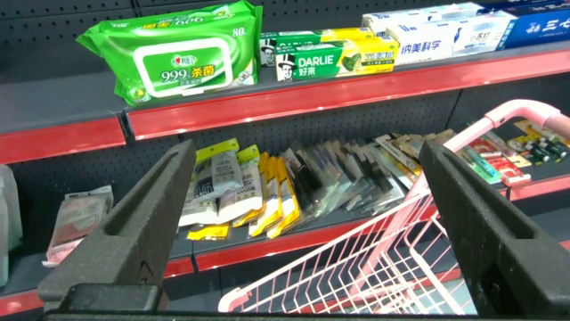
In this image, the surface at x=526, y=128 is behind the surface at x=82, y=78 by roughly 54 cm.
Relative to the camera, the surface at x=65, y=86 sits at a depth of 46 cm.
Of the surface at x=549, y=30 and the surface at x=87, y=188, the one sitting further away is the surface at x=87, y=188.
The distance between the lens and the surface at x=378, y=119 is 91 cm.
